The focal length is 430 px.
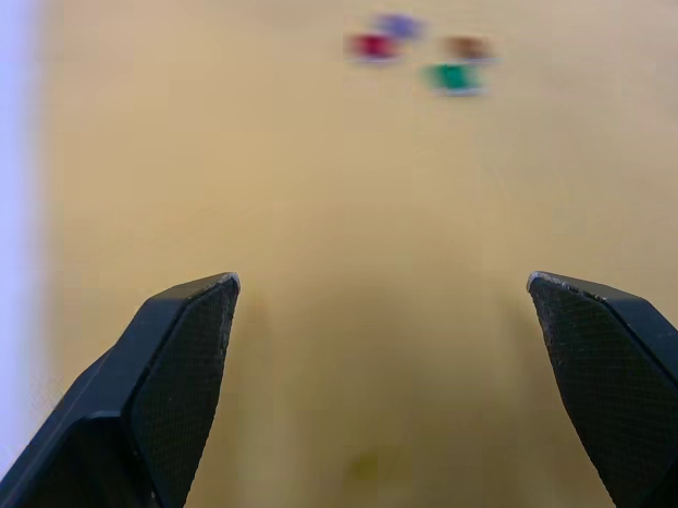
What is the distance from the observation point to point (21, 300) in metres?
0.121

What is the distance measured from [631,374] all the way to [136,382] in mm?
75

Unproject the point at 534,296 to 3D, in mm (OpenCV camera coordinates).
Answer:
(47, 10, 102)

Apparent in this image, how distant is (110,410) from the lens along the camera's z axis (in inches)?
2.19

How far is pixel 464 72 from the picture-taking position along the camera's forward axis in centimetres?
20.9

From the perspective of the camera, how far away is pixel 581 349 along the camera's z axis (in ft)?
0.265

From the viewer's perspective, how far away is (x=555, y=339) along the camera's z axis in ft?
0.300

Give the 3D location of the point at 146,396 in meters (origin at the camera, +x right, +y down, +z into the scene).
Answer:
(-0.027, 0.020, 0.060)

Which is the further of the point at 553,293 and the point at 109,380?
the point at 553,293

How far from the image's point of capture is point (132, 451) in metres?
0.058

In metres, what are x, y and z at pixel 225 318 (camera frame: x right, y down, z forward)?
(-0.025, 0.014, 0.096)

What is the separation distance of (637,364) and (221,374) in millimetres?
76

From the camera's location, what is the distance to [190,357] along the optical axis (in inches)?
2.92

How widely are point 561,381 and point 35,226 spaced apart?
157mm

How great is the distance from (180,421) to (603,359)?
0.239 feet

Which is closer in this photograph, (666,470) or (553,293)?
(666,470)

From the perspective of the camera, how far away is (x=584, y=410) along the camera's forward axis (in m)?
0.079

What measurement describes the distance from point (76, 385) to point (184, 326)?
0.017m

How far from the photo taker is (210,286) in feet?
0.284

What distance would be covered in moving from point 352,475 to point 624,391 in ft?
0.175
